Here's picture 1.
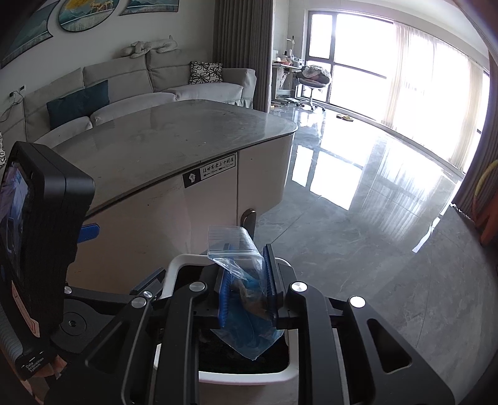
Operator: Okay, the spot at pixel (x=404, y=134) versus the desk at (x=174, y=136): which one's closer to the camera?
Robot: desk at (x=174, y=136)
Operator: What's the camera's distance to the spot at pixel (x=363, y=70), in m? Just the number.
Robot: 2.35
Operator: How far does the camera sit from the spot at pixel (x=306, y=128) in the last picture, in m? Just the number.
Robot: 1.87
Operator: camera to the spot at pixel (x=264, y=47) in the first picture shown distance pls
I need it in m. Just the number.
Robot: 1.62
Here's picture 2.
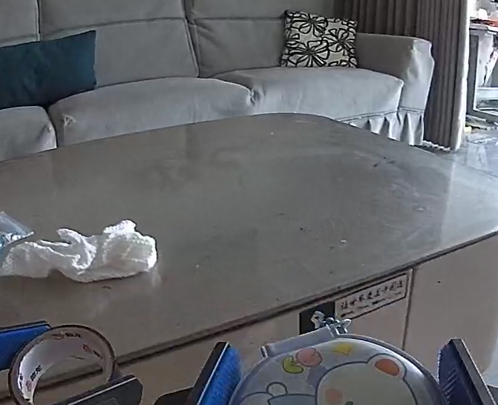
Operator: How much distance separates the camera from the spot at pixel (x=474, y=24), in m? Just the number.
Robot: 2.61
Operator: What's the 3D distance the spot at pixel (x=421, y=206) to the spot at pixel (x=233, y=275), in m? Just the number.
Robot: 0.24
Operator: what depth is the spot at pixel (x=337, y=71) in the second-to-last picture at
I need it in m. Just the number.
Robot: 2.72
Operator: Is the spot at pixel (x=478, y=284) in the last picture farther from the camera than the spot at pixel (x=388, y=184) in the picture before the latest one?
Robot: Nope.
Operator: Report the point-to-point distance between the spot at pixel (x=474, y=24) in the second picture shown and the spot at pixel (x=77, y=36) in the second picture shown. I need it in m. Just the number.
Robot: 2.40
